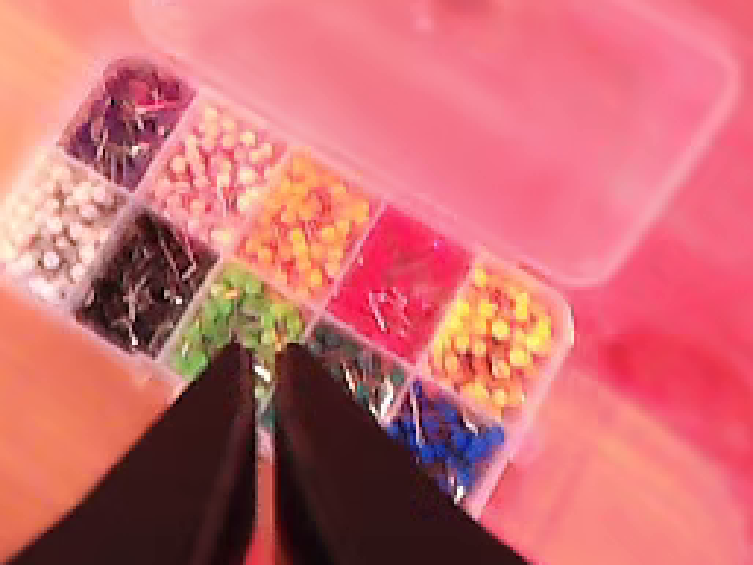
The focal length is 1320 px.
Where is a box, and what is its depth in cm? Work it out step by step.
Location: (394, 127)
Opposite edges: (144, 47), (600, 280)
Size in the image = sqrt((600 - 144)^2 + (280 - 47)^2) = 512 px
Actual size: about 12.3 cm
Depth = focal length * actual size / size in the image = 1320 * 12.3 / 512 = 31.7 cm
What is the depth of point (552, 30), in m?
0.328
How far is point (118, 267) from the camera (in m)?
0.307
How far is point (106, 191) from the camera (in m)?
0.312
